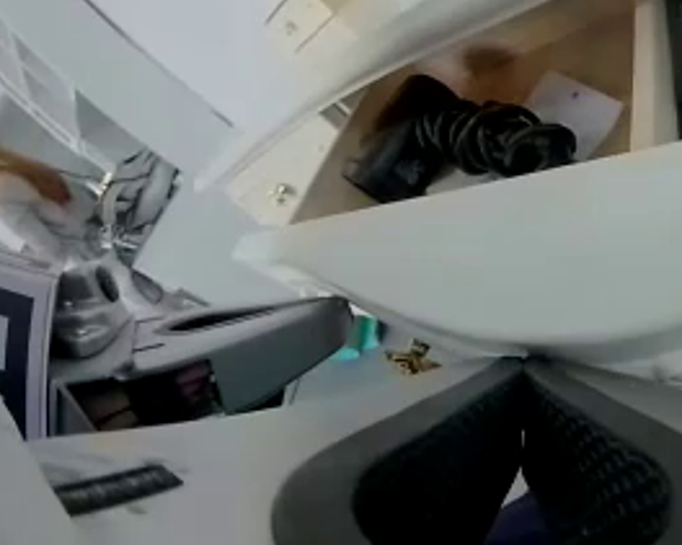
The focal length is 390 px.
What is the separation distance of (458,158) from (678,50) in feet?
0.520

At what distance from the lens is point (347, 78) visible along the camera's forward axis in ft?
0.945

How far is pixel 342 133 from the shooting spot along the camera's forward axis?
0.374 m

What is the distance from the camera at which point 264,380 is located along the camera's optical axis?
18.2 centimetres

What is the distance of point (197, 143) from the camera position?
1442 mm

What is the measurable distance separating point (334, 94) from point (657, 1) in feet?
0.857

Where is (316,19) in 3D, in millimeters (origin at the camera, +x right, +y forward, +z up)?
(-74, 615, 421)

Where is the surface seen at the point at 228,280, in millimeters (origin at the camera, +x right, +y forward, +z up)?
(-409, 1562, -34)

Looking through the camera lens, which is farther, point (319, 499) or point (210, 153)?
point (210, 153)

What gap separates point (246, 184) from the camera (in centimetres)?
66.7

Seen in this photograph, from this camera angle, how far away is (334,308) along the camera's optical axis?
0.207 m

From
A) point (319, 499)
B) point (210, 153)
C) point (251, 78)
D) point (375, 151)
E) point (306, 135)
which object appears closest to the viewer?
point (319, 499)

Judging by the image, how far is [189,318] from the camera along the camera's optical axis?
20.8 centimetres

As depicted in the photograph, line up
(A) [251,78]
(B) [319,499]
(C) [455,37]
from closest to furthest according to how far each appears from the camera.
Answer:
(B) [319,499] → (C) [455,37] → (A) [251,78]

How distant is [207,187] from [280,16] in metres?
0.321

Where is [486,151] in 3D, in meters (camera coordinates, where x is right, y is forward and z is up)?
(0.086, 0.221, 0.073)

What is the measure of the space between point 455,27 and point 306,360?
0.605 ft

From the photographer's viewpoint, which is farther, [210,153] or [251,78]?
[210,153]

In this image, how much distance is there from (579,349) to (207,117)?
1.573m

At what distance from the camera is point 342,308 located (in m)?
0.210

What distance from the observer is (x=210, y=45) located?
1064 millimetres

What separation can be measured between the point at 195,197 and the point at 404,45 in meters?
1.398
